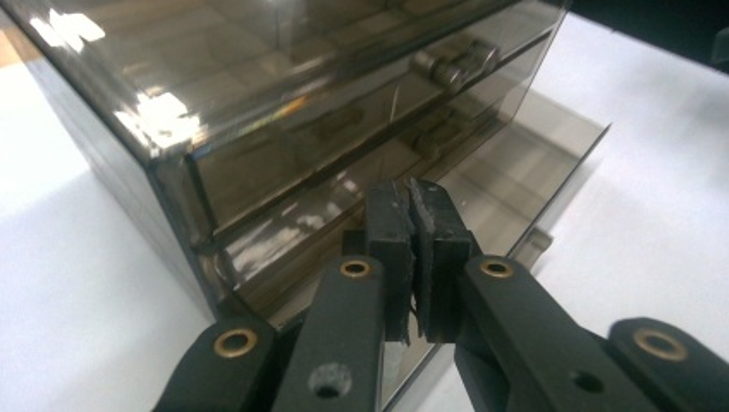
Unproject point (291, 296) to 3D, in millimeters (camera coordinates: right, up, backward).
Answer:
(-32, -39, -163)

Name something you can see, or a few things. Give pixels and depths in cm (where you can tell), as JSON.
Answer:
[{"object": "box", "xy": [284, 78]}, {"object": "open drawer", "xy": [516, 162], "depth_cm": 24.0}]

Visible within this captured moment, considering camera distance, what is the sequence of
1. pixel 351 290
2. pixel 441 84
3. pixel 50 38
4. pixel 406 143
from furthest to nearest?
pixel 406 143 > pixel 441 84 > pixel 50 38 > pixel 351 290

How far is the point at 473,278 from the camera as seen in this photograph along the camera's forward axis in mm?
69

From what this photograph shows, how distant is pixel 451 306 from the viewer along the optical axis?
0.080 m

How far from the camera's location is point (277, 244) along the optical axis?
0.129 meters

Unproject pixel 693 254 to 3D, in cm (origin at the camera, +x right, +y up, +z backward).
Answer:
(18.7, -2.8, -21.0)

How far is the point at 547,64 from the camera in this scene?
1.095 ft

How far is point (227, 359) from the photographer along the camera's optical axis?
2.15 inches

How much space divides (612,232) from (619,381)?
20.0 centimetres

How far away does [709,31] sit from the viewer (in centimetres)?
40.6

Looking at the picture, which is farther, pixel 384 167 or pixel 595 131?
pixel 595 131

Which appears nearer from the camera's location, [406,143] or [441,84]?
[441,84]

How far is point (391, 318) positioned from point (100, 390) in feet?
0.413

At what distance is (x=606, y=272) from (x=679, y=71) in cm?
28.4

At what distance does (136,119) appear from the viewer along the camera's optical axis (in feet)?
0.258

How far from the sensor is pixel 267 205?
11.1cm

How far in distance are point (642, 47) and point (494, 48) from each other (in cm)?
33.3
